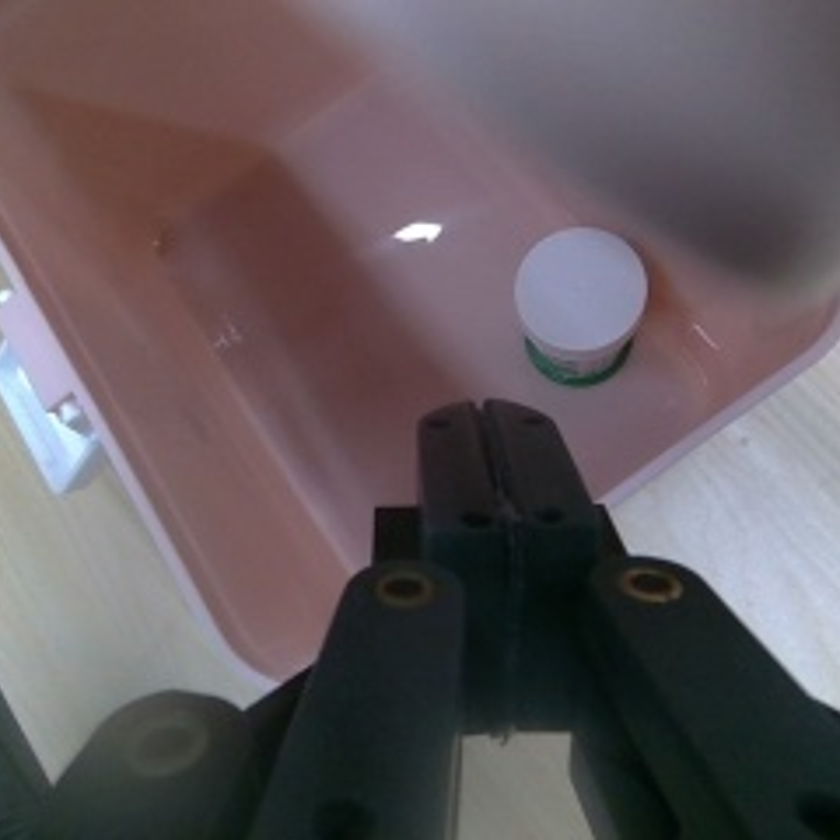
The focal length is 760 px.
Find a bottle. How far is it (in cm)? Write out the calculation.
Pixel: (579, 302)
Edges: (516, 306), (645, 306)
Size in pixels = 645 − 516 = 129 px
Actual size ≈ 3.9 cm
Distance from the camera = focal length × actual size ÷ size in pixels = 760 × 3.9 ÷ 129 = 23.0 cm
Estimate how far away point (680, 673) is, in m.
0.06
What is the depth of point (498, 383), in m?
0.29
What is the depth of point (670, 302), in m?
0.27
